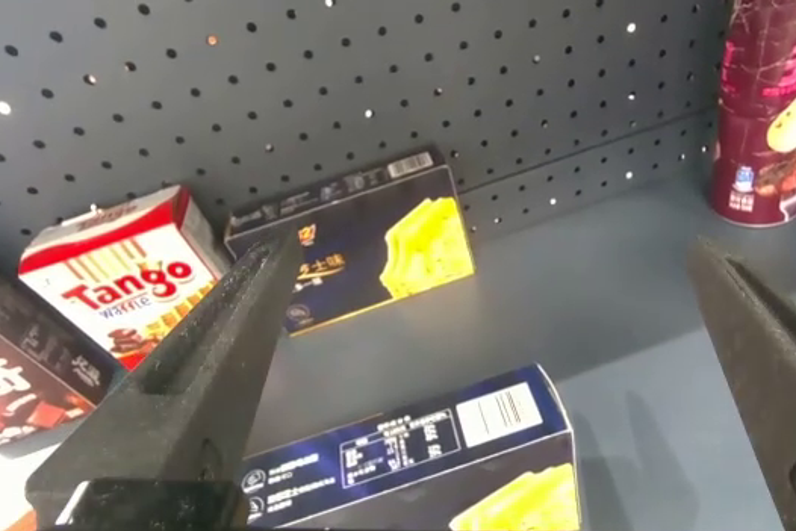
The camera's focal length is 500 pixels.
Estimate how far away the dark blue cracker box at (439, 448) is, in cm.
19.2
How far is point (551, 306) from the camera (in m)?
0.357
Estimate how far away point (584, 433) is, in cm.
28.4
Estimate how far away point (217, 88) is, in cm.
29.3
